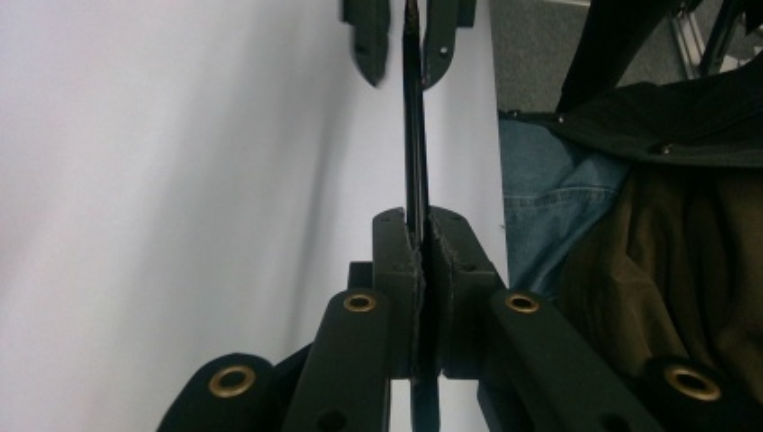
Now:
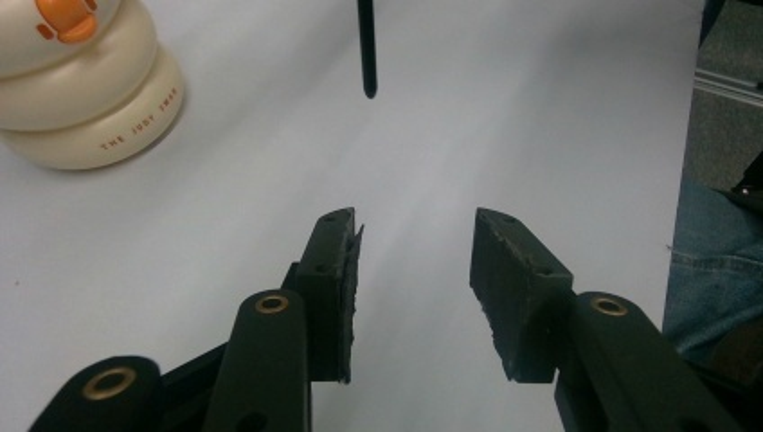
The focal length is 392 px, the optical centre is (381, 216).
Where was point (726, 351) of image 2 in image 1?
[571, 271]
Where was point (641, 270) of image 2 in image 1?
hidden
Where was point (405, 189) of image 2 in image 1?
[253, 251]
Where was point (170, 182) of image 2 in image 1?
out of view
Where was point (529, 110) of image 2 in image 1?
[354, 123]
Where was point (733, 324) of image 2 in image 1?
[573, 244]
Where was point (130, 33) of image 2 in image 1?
out of view
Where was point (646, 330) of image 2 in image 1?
on the gripper
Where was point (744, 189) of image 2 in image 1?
[560, 118]
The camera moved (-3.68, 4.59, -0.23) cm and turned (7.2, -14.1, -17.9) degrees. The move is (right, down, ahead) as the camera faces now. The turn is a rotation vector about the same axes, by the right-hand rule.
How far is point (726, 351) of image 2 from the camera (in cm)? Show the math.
Same point in image 1: (571, 271)
Lens distortion: small
Corrected for the turn = (571, 271) rotated by (-7.2, 14.1, 17.9) degrees = (676, 421)
Disparity in y = 421 - 351 = 70 px
Pixels from centre = 421 - 216 = 205 px
Depth = (focal length × move down - pixels from centre × move ahead) / disparity = (392 × 4.59 - 205 × (-0.23)) / 70 = (1799.28 - (-47.15)) / 70 = 1846.43 / 70 = 26.4 cm
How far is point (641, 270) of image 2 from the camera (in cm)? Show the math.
Same point in image 1: hidden, so can't triangulate
Depth ≈ 19.2 cm
